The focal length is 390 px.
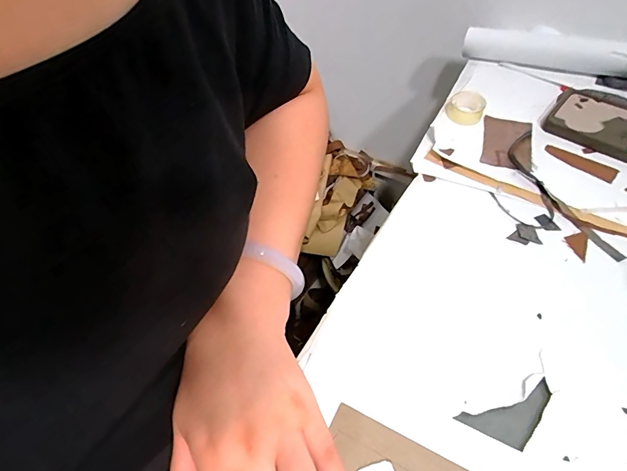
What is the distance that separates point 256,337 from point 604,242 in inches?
12.86

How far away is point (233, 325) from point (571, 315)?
287 millimetres

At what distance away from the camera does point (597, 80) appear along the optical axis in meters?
0.482

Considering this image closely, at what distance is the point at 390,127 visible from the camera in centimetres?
84.5

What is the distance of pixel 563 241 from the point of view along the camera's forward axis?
13.94 inches

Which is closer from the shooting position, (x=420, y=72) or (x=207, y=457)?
(x=207, y=457)

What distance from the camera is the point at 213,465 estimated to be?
8.93 inches

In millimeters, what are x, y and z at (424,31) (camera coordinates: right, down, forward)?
(190, -350, 666)

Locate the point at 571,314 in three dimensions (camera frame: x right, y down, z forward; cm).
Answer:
(22.3, 6.8, 33.6)

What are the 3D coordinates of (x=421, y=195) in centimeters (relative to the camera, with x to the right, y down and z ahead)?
(11.5, -4.3, 41.3)

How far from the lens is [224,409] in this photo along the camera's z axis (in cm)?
23.7

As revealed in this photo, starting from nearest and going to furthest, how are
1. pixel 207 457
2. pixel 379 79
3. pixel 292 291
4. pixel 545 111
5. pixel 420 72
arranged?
1. pixel 207 457
2. pixel 292 291
3. pixel 545 111
4. pixel 420 72
5. pixel 379 79

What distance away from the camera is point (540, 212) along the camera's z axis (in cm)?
37.4

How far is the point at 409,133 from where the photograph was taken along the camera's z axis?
796mm

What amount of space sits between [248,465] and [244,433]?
0.017m

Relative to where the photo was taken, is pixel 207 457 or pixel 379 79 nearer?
pixel 207 457

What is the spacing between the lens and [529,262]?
0.348 metres

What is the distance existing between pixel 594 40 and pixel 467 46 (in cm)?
15.1

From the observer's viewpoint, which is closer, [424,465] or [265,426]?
[265,426]

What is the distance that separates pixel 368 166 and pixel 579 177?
53.2cm

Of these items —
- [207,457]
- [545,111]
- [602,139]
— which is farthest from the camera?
[545,111]

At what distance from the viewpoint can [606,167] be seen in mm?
411

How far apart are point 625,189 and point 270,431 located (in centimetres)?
40.4
